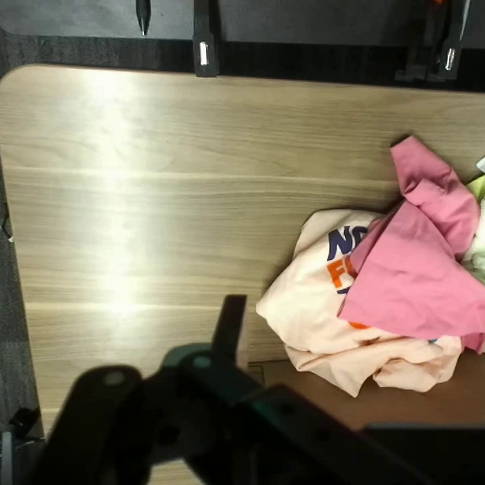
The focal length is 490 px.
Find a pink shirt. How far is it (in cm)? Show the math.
Location: (416, 297)
Edges: (414, 336), (458, 177)
Span in the image = √((458 - 414)² + (336 - 177)²) = 165 px
Real span ≈ 19.4 cm
Depth = focal length × real span / span in the image = 490 × 19.4 / 165 = 57.6 cm
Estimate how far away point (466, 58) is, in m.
1.240
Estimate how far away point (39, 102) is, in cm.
51.2
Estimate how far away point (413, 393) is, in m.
0.621
